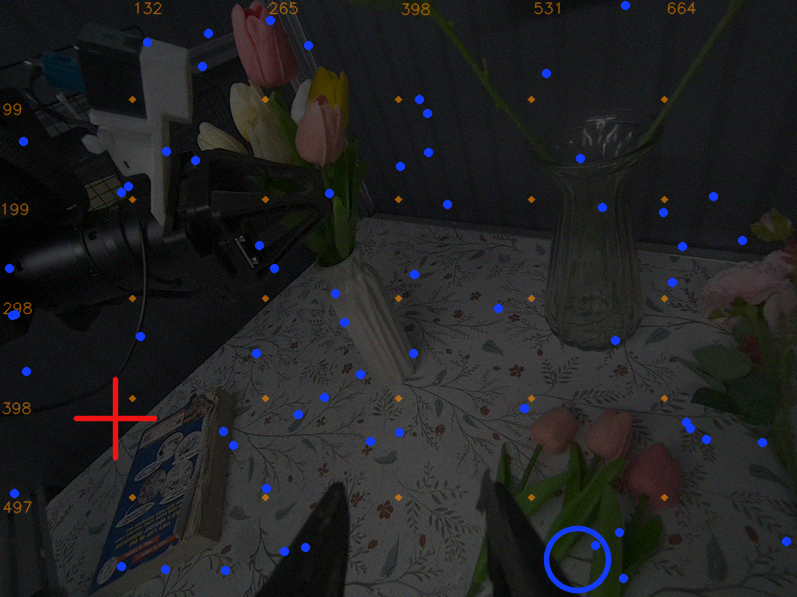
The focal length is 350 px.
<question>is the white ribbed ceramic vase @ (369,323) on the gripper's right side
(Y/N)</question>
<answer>N</answer>
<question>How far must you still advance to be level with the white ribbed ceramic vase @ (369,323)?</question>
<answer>27.1 cm</answer>
